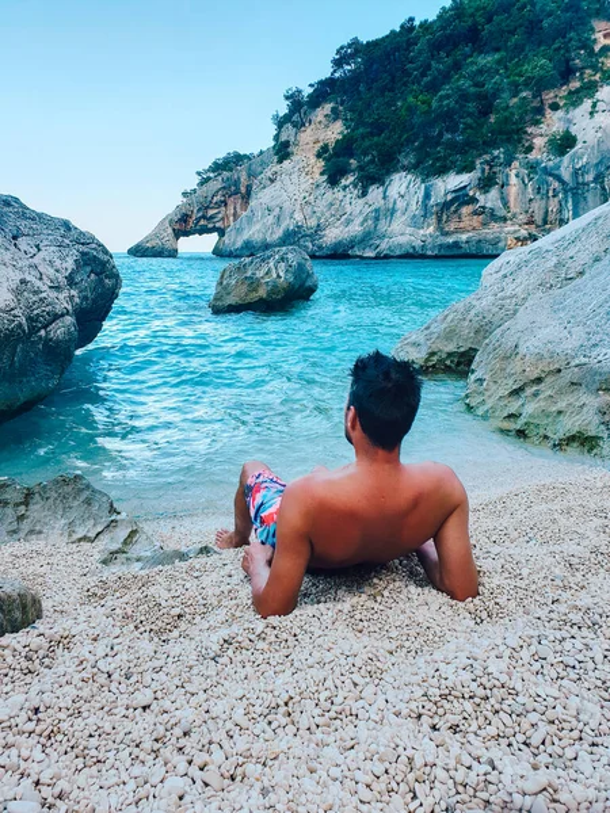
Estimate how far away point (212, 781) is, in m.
1.49
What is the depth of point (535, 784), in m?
1.41
